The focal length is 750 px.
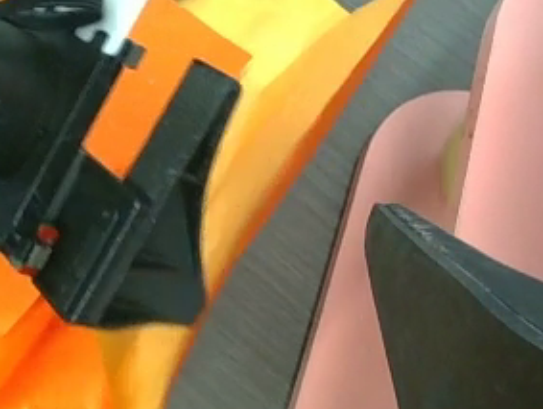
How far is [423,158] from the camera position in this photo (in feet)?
1.76

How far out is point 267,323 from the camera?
0.49m

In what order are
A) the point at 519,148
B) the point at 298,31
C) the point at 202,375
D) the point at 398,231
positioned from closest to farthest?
the point at 398,231 → the point at 519,148 → the point at 202,375 → the point at 298,31

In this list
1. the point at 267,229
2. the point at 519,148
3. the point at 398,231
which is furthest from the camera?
the point at 267,229

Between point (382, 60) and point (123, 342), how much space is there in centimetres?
31.0

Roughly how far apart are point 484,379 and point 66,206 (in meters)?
0.19

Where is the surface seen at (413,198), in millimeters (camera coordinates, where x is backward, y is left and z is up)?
(-522, -94, 5)

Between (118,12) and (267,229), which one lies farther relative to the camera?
(267,229)

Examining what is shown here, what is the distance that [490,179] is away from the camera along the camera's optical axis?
1.124 ft

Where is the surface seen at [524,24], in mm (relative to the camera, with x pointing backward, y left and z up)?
(-382, -125, 90)

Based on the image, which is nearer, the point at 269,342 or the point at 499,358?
the point at 499,358

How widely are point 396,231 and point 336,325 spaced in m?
0.35

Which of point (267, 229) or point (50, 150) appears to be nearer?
point (50, 150)

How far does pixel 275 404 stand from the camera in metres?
0.48

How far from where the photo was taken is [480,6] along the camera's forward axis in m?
0.64

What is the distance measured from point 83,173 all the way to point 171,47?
269 mm

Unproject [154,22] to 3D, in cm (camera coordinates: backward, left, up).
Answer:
(-50.9, 8.1, 12.7)

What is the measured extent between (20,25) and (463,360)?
0.20 m

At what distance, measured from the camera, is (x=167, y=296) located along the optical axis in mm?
298

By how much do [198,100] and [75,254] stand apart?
0.07 meters

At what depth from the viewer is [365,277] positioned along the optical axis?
49.2cm

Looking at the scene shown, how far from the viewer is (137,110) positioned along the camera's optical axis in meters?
0.49

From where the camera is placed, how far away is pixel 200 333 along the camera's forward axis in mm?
478
